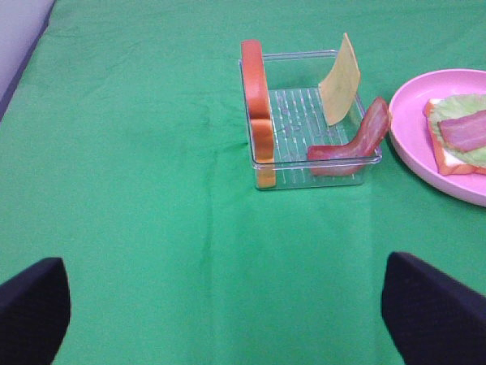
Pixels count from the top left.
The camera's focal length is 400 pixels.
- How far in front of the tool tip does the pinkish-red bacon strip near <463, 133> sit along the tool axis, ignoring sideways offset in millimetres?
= 328
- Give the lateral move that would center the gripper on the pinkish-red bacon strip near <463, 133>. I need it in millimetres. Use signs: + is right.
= 268
